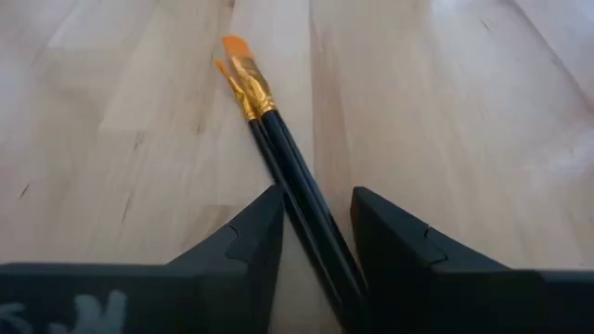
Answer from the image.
Of point (529, 223) and the counter located at (445, 110), which is a longer way from the camera?
counter located at (445, 110)
Where along the depth axis is point (23, 47), counting from the camera? Report lengths in cm. Just the number.
14.1
What is the depth value of point (139, 131)? Report lengths in cm. Just the number.
11.9
Say the depth of point (271, 217). Report lengths in cm. Just the number.
8.0
From this vantage point, how far off is point (388, 134)? Report lengths in cm. Just the number.
12.5
From the camera's point of view, is point (100, 136) more than 4.9 cm away?
Yes.
